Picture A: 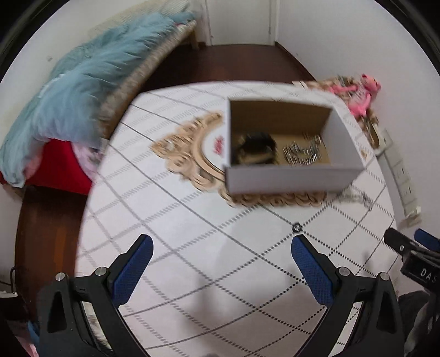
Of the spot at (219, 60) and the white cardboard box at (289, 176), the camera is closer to the white cardboard box at (289, 176).
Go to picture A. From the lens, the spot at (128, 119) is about 328 mm away.
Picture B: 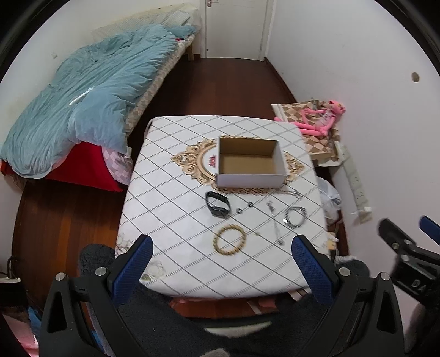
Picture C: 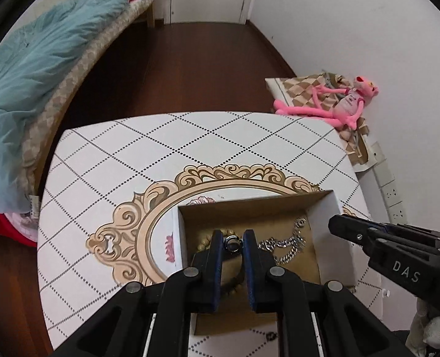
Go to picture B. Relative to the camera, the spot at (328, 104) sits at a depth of 747 mm.
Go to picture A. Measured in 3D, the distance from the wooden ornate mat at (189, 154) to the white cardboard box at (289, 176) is 158 mm.
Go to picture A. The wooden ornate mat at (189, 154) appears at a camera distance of 264 mm.
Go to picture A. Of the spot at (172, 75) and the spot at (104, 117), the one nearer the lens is the spot at (104, 117).
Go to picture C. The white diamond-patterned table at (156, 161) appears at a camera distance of 262 mm.
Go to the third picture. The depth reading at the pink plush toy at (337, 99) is 654 mm.
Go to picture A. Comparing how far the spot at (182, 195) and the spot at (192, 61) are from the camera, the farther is the spot at (192, 61).
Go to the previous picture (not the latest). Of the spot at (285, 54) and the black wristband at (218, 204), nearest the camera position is the black wristband at (218, 204).
